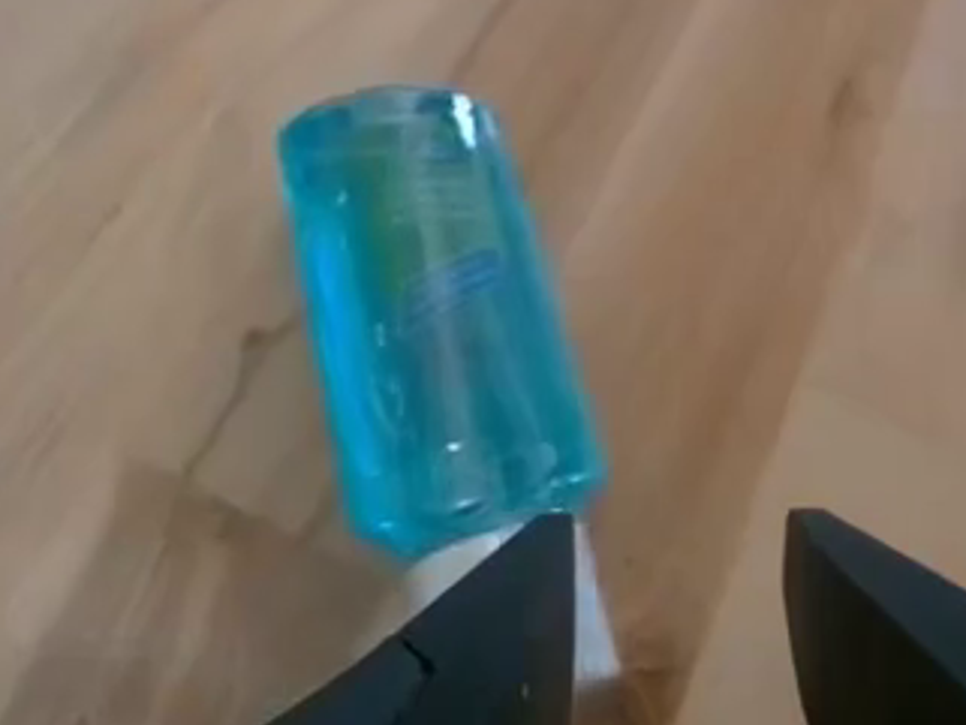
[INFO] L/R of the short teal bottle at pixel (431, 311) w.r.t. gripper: left
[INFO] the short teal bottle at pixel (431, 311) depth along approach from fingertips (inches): 1
